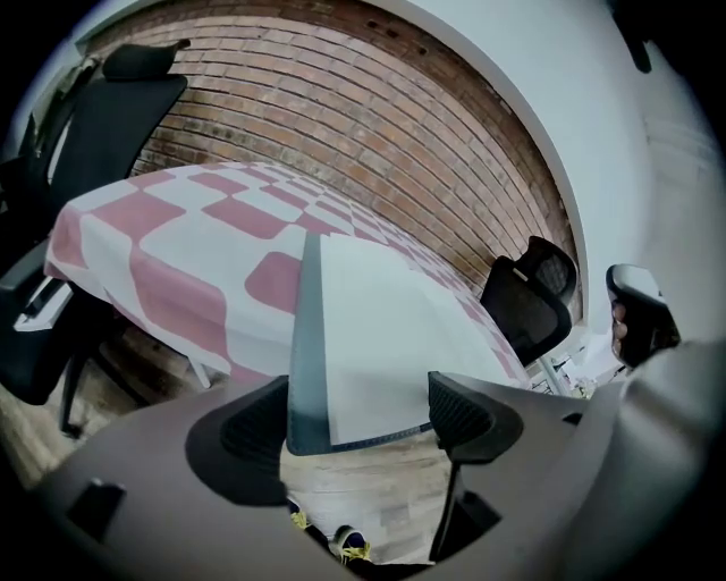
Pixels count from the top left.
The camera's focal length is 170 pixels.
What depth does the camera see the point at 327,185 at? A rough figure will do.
54 centimetres

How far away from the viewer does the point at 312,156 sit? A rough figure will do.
48 centimetres

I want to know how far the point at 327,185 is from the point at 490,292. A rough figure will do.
87 centimetres

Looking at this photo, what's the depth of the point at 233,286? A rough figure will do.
9 centimetres

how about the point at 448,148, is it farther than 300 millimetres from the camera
Yes

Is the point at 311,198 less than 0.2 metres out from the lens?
No

